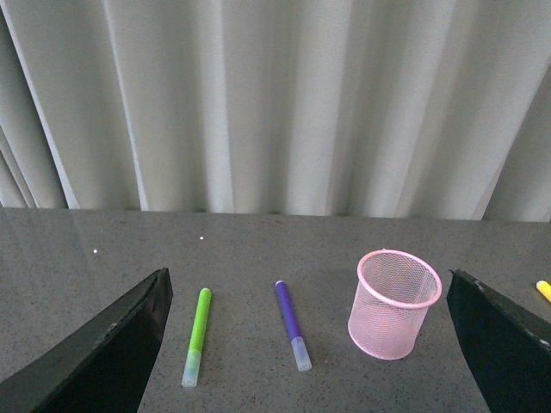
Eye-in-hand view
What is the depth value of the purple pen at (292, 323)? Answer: ~421mm
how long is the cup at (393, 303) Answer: ~124mm
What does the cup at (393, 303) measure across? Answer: ~75mm
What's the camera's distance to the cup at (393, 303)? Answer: ~342mm
